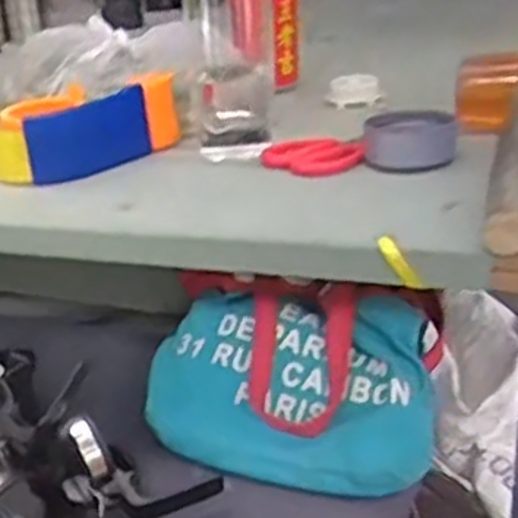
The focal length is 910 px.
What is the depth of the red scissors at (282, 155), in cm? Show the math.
Edge pixels: (201, 153), (364, 153)
Physical size across the view ≈ 13.3 cm
Apparent size = 364 - 201 = 163 px
Distance = focal length * physical size / apparent size = 910 * 13.3 / 163 = 74.3 cm
